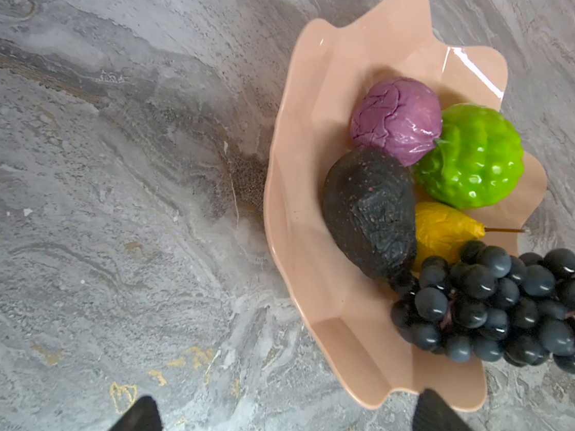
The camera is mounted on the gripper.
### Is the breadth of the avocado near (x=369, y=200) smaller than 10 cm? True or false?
True

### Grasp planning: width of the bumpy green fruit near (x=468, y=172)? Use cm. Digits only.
6.0

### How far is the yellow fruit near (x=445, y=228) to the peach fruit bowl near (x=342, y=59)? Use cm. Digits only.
12.6

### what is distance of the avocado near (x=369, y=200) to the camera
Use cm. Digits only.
20.8

